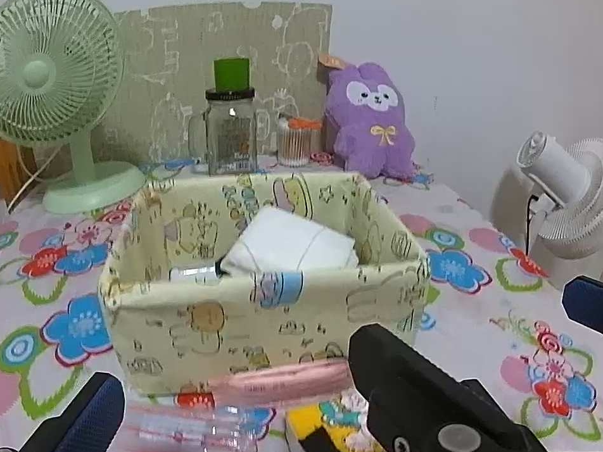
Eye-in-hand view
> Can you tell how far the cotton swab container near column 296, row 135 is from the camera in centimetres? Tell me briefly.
Approximately 60.6 cm.
